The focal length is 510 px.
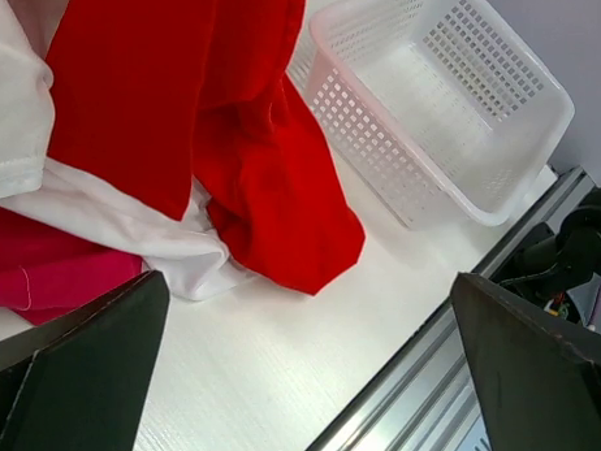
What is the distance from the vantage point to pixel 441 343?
19.21 inches

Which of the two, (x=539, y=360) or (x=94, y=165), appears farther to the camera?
(x=94, y=165)

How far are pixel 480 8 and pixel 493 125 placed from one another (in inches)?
6.28

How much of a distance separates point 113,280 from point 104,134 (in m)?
0.111

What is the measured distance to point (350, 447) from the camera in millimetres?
395

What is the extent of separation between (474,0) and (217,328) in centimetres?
55.5

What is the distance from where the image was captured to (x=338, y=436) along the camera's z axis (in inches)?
15.54

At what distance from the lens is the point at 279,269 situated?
39.5 cm

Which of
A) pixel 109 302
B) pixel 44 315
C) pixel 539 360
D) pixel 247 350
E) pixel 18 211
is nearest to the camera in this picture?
pixel 539 360

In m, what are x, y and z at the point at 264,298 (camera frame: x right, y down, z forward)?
(-0.029, 0.060, 0.422)

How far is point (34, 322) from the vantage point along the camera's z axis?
330mm

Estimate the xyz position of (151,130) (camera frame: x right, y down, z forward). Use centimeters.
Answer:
(-7.4, -4.8, 25.5)

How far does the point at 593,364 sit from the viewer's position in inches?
3.04

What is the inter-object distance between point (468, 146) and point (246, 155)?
15.49 inches

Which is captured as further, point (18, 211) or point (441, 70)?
point (441, 70)

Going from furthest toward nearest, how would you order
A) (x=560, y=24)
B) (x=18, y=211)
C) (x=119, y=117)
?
(x=560, y=24)
(x=18, y=211)
(x=119, y=117)

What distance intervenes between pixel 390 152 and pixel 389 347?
0.585ft

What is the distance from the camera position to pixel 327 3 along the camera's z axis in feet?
2.195

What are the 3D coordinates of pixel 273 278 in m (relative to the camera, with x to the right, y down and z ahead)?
(-0.021, 0.042, 0.399)

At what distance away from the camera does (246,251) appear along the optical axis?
382 mm

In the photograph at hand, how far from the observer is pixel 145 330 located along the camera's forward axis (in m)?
0.131

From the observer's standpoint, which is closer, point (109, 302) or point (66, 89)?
point (109, 302)

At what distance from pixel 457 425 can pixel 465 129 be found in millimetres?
397
